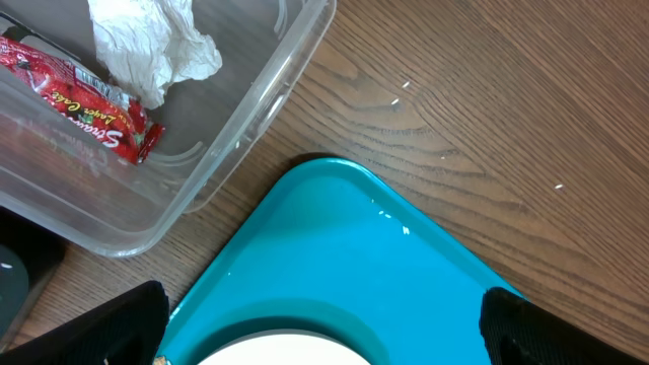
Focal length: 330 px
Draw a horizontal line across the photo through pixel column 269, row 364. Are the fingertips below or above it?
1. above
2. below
1. above
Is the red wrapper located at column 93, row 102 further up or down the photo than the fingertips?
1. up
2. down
1. up
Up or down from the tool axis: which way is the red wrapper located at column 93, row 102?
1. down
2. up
2. up
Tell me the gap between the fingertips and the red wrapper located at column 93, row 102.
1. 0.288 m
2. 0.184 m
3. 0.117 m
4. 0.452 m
2. 0.184 m
